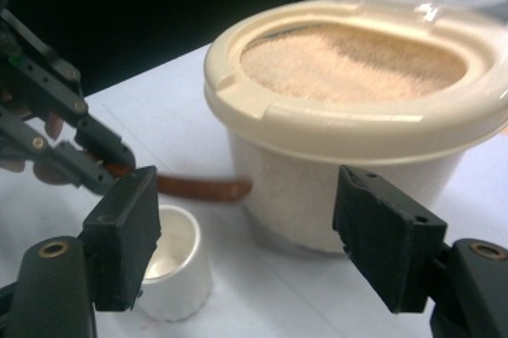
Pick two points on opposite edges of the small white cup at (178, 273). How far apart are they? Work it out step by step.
Physical size: about 7.9 cm
Edge pixels: (167, 319), (193, 217)
Size in pixels = sqrt((193 - 167)^2 + (319 - 217)^2) = 105 px
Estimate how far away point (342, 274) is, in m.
0.247
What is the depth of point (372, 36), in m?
0.240
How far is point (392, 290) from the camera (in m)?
0.074
